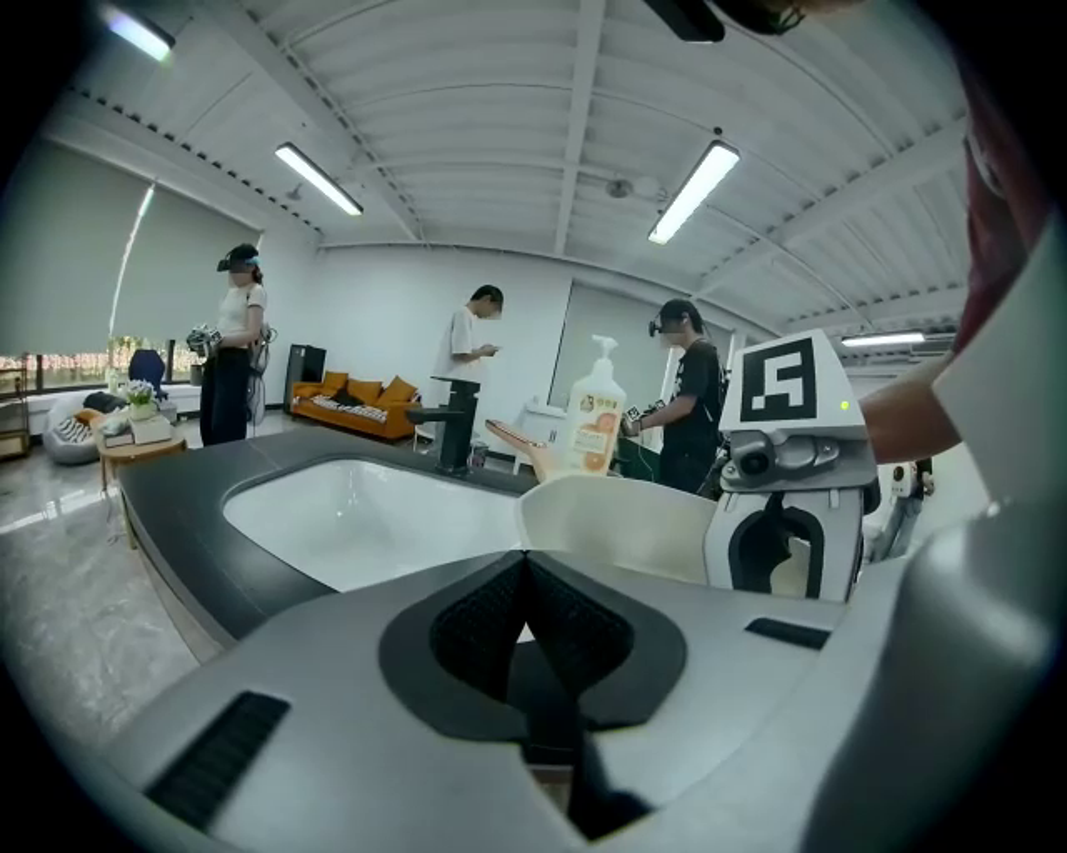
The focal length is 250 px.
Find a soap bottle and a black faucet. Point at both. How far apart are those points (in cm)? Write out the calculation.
Soap bottle: pixel (597, 400), depth ≈ 42.2 cm
Black faucet: pixel (457, 415), depth ≈ 44.4 cm
Gap in the image plane ≈ 24.8 cm
Depth gap = 44.4 - 42.2 = 2.2 cm
Straight-line distance = sqrt(gap in the image plane^2 + depth gap^2) = sqrt(24.8^2 + 2.2^2) = 24.9 cm
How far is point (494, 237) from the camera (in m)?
2.73
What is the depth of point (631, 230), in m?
2.17
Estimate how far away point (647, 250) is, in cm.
241.9
